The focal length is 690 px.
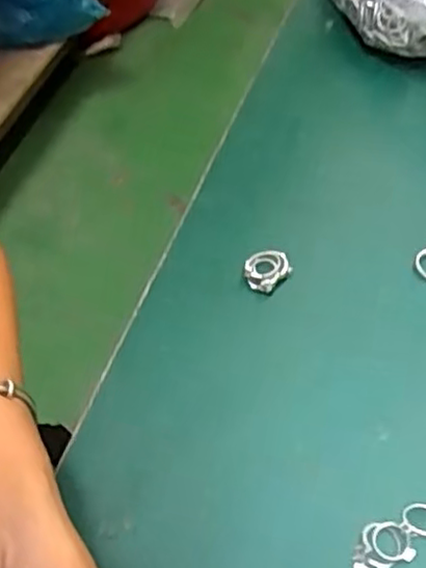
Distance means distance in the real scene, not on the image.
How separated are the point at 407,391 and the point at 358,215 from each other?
0.391 ft

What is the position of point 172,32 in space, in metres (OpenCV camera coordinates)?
(-0.097, -0.605, 1.672)

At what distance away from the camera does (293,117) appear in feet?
1.64

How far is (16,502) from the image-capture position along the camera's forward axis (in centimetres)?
28.1

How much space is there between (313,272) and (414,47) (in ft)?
0.65

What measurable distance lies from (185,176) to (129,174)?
114 mm

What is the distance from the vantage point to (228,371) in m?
0.39

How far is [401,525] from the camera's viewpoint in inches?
13.65

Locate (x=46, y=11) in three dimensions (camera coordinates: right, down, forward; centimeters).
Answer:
(-29.2, -47.5, 120.4)

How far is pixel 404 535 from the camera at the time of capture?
1.129ft

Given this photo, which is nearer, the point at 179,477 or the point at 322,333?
the point at 179,477

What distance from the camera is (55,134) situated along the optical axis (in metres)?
1.43

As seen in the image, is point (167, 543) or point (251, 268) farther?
point (251, 268)

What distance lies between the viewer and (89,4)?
4.132ft

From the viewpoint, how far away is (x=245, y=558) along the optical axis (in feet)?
1.11

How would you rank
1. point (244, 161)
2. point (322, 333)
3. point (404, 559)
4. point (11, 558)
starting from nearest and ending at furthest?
point (11, 558) → point (404, 559) → point (322, 333) → point (244, 161)

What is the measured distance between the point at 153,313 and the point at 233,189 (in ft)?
0.34

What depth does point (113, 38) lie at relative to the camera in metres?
1.49

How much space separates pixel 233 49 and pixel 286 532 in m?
1.47

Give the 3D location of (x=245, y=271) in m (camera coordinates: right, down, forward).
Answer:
(0.020, -0.007, 0.418)

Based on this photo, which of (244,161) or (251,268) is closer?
(251,268)

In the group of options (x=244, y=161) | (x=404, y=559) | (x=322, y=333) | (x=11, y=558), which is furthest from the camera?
(x=244, y=161)

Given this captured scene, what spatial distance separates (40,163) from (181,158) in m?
0.30
